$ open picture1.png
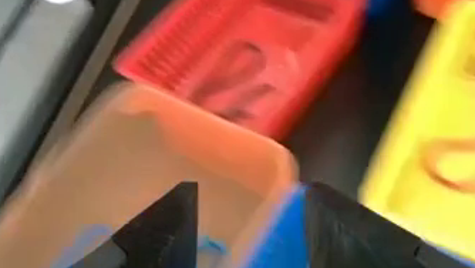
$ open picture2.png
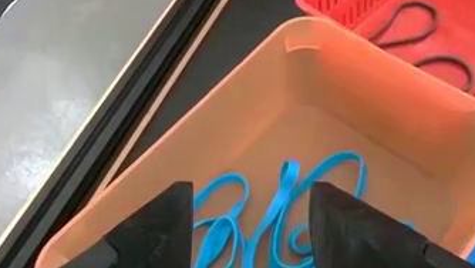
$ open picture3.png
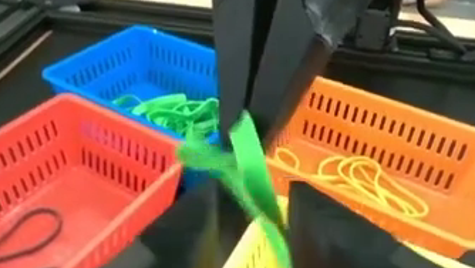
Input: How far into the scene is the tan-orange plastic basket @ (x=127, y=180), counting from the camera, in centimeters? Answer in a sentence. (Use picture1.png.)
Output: The depth is 31.5 cm.
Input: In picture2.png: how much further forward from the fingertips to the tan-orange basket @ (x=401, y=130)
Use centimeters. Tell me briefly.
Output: Estimated 13.2 cm.
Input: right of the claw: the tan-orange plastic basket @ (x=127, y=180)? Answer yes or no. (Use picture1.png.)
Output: no
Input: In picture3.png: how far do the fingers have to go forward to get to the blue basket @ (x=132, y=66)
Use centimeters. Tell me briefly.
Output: 31.8 cm in the pointing direction.
